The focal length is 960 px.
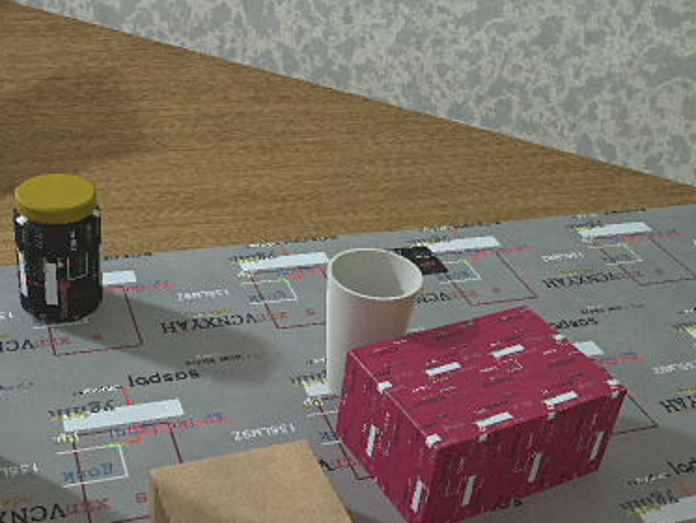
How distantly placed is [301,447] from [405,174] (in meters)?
2.23

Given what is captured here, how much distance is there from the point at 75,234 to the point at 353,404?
0.28 metres

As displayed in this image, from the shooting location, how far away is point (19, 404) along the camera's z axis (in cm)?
74.8

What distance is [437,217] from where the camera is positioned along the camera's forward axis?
265.5 cm

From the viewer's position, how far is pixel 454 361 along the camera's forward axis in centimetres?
72.6

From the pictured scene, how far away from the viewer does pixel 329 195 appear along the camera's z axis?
8.836 feet

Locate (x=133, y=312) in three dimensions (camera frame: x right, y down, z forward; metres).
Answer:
(-0.197, 0.047, 0.872)

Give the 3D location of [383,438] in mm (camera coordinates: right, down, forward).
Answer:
(26, 129, 699)

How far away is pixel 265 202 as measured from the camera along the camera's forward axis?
8.569ft

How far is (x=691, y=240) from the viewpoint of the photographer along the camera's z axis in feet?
3.70

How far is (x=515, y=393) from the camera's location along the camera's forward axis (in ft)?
2.30

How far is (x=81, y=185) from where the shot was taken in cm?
82.5

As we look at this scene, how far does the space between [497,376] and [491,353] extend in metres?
0.03
